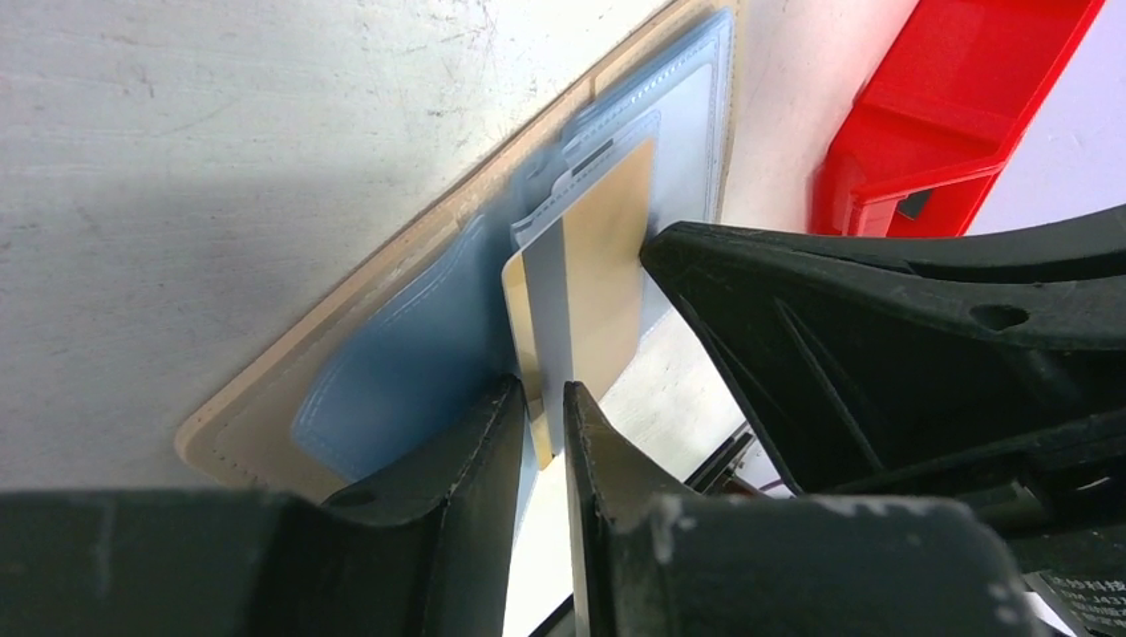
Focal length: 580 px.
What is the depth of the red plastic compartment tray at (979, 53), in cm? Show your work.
True size ≈ 8.3 cm
Opposite edges: (878, 68), (1012, 149)
Apparent size = √((1012 − 878)² + (149 − 68)²) = 157 px
Distance from the camera = focal length × true size ÷ apparent size = 580 × 8.3 ÷ 157 = 30.7 cm
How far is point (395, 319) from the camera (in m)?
0.11
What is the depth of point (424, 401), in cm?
12.5
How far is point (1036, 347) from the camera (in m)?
0.11
